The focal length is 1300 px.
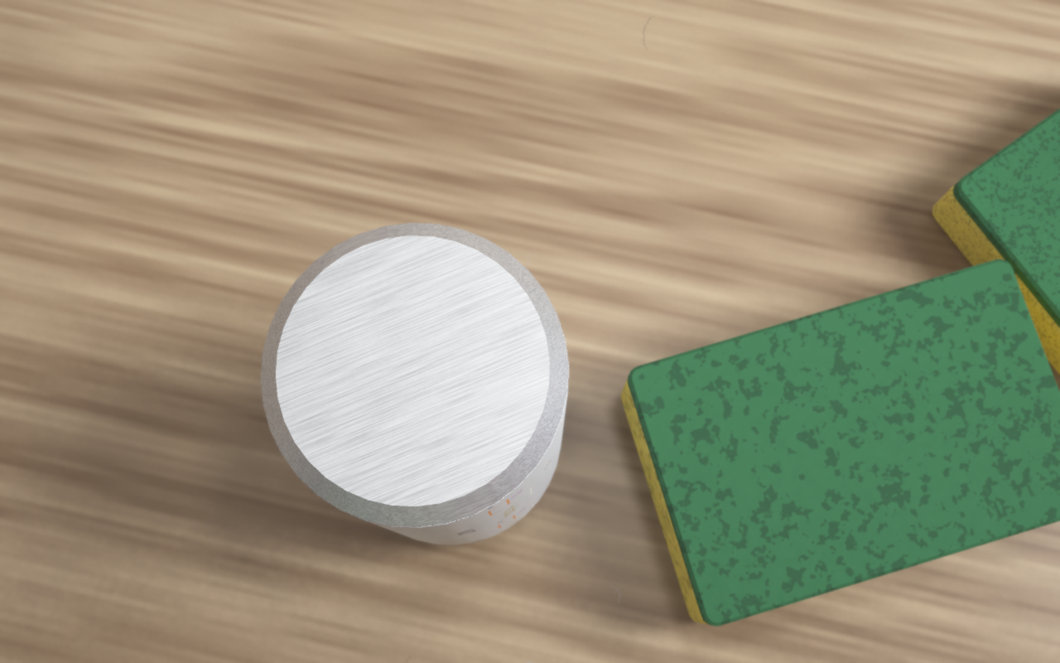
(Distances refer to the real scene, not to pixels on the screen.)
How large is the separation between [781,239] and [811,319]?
5.0 cm

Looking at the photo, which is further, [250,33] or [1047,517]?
[250,33]

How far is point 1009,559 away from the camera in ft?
1.263

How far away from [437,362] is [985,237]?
19.2cm

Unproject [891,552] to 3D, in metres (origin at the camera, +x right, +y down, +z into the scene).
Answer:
(0.097, 0.059, 0.349)

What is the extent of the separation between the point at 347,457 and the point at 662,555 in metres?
0.145

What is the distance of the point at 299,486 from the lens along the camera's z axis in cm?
39.1

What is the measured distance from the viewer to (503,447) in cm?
27.1

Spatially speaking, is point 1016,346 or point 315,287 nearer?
point 315,287

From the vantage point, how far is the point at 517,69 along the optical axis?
41.6cm

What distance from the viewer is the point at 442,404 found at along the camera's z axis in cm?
27.3

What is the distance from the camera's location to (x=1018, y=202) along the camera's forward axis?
1.239 ft

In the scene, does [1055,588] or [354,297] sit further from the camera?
[1055,588]

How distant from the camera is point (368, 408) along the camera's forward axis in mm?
273

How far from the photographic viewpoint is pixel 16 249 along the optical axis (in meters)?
0.406

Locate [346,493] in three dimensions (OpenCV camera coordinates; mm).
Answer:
(-38, 34, 270)

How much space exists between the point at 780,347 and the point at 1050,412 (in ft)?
0.248
